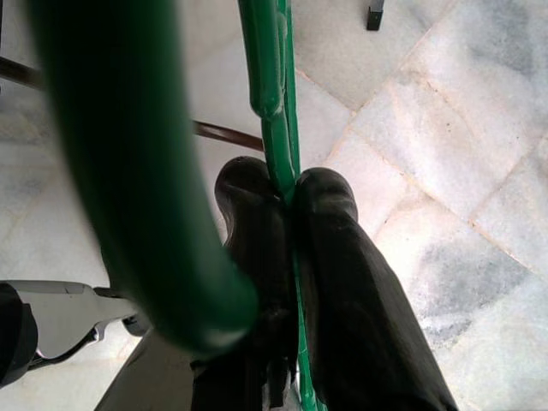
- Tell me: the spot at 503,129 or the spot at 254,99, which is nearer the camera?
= spot at 254,99
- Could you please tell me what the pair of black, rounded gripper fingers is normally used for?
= They are used to grasp and hold objects.
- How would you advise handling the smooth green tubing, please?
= Grip it firmly and move slowly.
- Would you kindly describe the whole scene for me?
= The view looks down at a pale, marble-like tiled floor. Glossy green tubing runs through the middle, with one blurry thick section close to the camera and two black gripper fingers beside a thinner part. A thin dark bar and a grey and black piece are also visible on the left.
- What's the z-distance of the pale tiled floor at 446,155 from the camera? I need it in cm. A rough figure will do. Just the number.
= 62
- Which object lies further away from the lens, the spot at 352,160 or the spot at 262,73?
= spot at 352,160
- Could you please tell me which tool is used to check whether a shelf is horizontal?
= A spirit level
